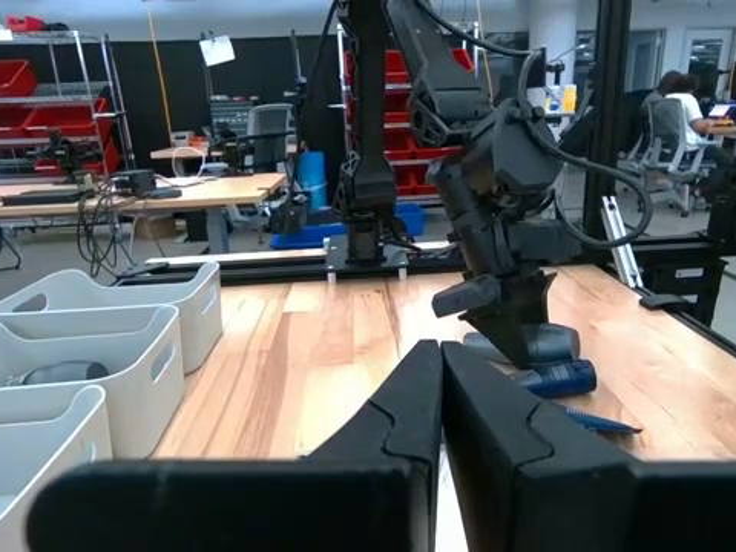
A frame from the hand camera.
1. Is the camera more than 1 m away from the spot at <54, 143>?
Yep.
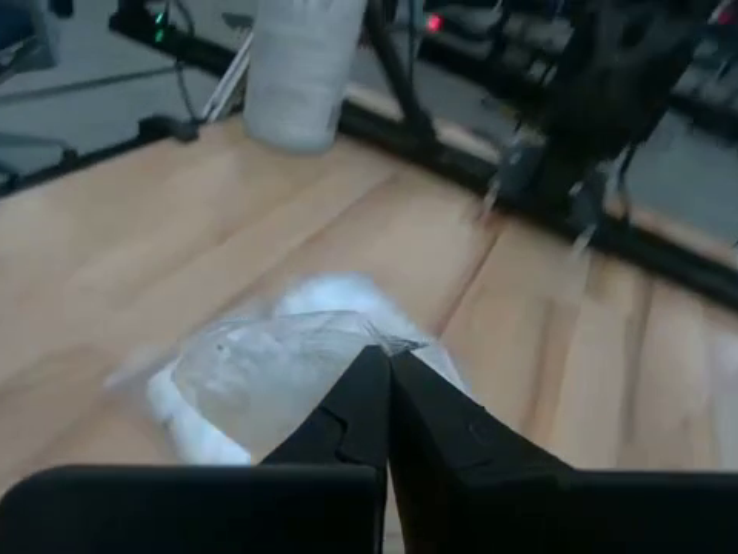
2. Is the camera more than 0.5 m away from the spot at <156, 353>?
Nope.
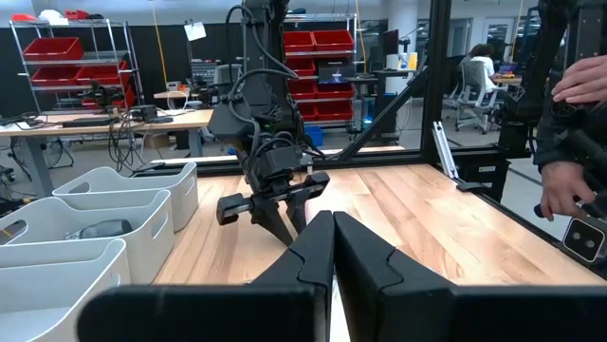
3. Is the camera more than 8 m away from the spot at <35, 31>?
Nope.
